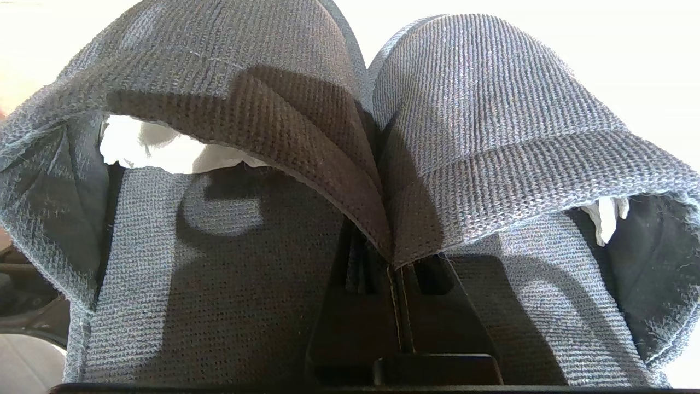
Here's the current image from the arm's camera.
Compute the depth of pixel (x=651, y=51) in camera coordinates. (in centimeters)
37.5 centimeters.
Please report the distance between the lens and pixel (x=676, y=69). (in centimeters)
38.1 centimeters.
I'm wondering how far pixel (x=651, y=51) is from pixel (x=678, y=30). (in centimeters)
2.9 centimeters.
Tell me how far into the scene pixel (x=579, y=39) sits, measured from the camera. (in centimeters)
37.2 centimeters.
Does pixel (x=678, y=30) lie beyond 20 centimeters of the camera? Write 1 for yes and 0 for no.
1
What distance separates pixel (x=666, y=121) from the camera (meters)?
0.403 meters.
